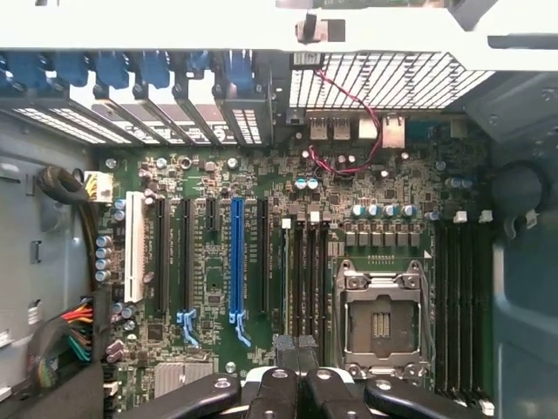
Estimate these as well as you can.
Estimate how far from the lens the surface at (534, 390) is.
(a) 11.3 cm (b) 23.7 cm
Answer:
(b) 23.7 cm
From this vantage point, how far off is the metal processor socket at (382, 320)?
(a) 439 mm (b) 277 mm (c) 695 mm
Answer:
(b) 277 mm
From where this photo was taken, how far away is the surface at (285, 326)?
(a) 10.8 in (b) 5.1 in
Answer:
(a) 10.8 in
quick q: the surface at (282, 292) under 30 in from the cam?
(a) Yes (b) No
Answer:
(a) Yes
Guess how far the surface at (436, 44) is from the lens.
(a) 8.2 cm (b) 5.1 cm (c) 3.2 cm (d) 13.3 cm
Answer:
(d) 13.3 cm
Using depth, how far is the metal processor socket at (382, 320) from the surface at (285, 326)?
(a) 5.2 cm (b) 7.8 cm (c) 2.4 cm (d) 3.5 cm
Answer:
(b) 7.8 cm
